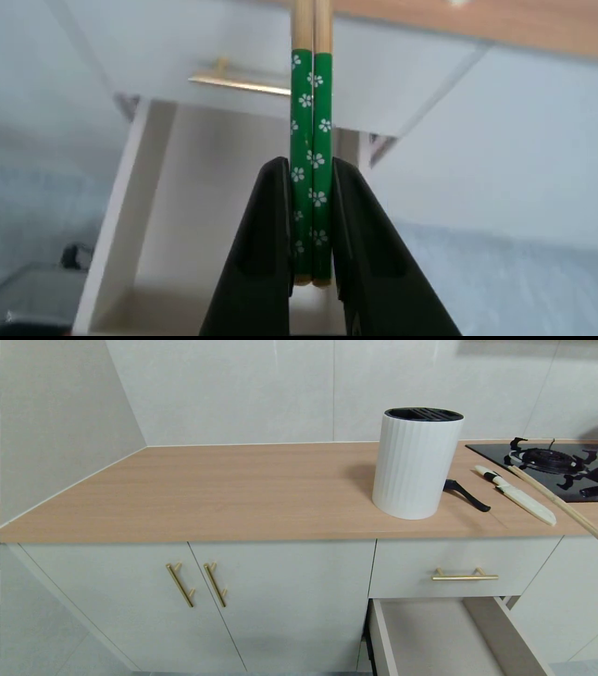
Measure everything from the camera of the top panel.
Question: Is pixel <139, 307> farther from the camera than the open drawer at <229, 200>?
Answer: Nope

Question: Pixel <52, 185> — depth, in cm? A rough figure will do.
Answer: 94 centimeters

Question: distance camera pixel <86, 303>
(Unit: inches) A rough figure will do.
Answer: 17 inches

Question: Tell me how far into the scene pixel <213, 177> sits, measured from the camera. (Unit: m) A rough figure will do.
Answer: 0.66 meters

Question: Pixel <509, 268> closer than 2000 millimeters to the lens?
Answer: Yep

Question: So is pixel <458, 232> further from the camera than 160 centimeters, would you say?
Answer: Nope

